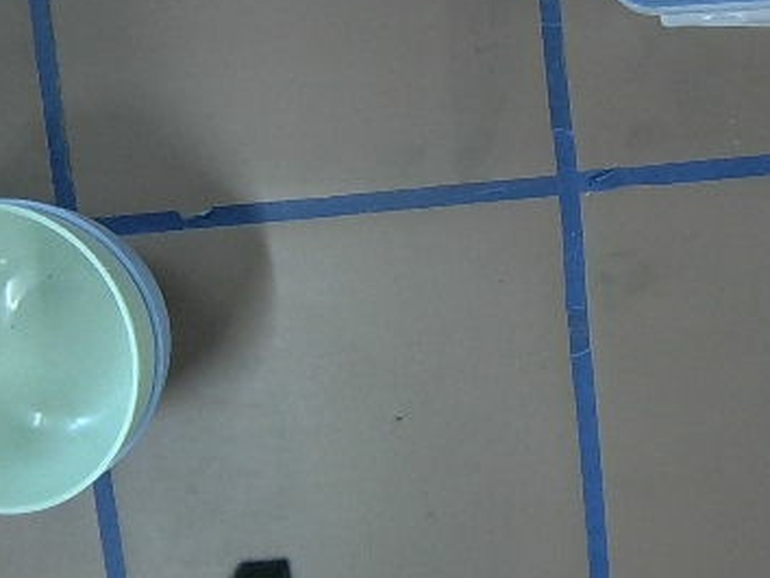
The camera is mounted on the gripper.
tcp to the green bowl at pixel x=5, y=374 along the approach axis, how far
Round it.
That'd be 33 cm.
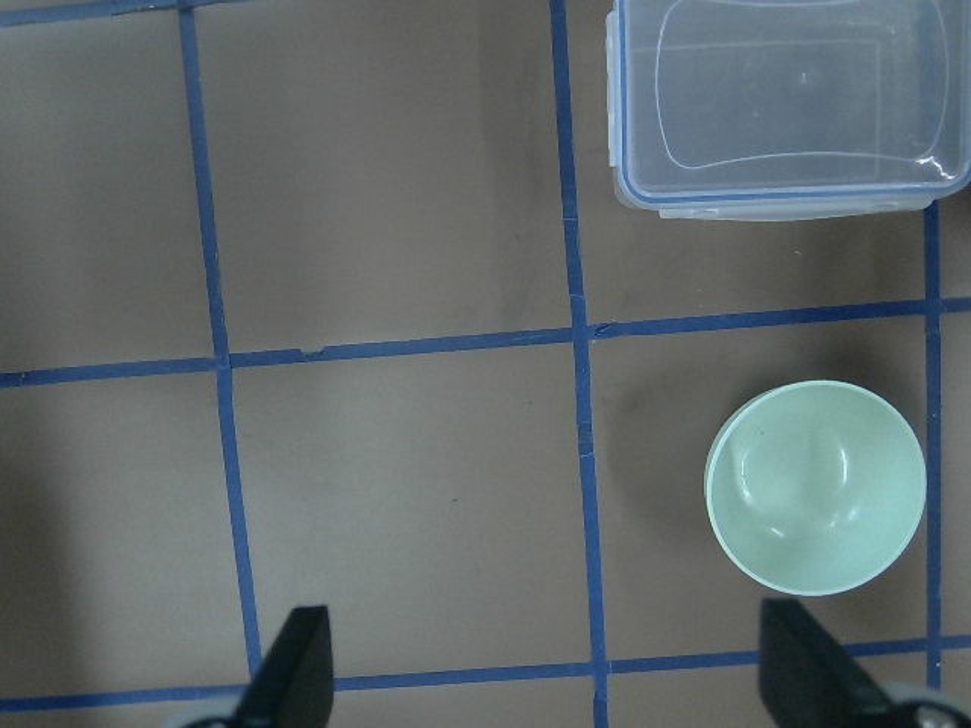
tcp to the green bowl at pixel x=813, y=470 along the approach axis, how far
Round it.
That'd be 32 cm.
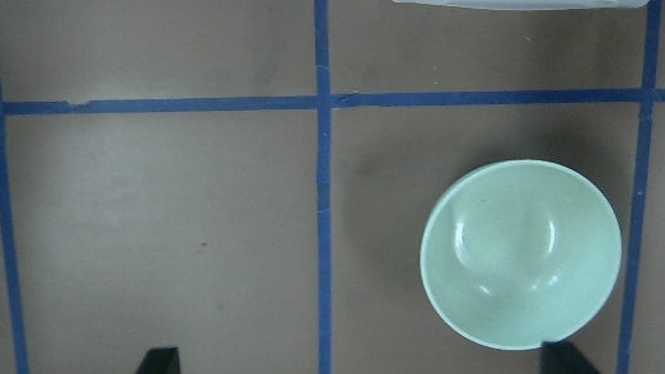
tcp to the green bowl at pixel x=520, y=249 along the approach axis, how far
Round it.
That'd be 29 cm.
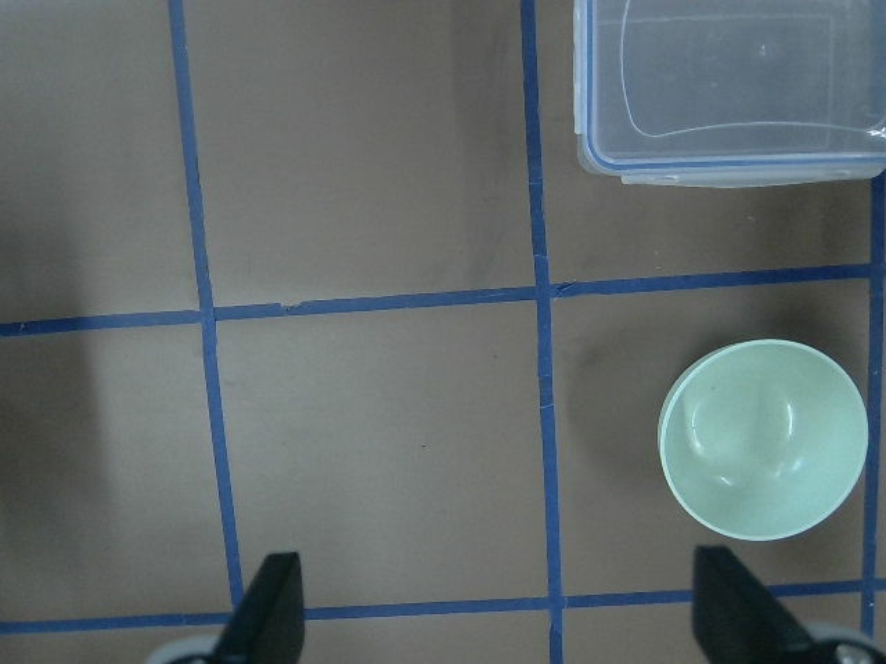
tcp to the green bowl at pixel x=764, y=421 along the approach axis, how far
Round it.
That'd be 31 cm.
